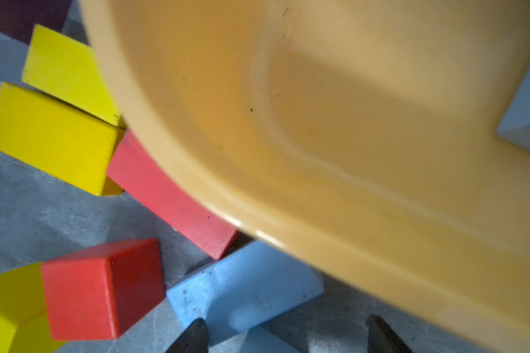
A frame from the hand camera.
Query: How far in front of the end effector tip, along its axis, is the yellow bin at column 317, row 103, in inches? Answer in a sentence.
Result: The remaining forward travel before the fingers are even with the yellow bin at column 317, row 103 is 1.6 inches.
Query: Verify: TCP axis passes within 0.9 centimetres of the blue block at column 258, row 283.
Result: nope
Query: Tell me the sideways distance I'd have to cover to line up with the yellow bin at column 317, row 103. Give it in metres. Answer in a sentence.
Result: The lateral move that lines the hand up with the yellow bin at column 317, row 103 is 0.011 metres right.
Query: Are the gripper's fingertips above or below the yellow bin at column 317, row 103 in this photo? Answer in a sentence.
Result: The gripper's fingertips appear below the yellow bin at column 317, row 103 in the photo.
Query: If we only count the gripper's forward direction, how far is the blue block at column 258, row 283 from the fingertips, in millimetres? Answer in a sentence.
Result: In the gripper's forward direction, the gap from the tips to the blue block at column 258, row 283 measures 6 millimetres.
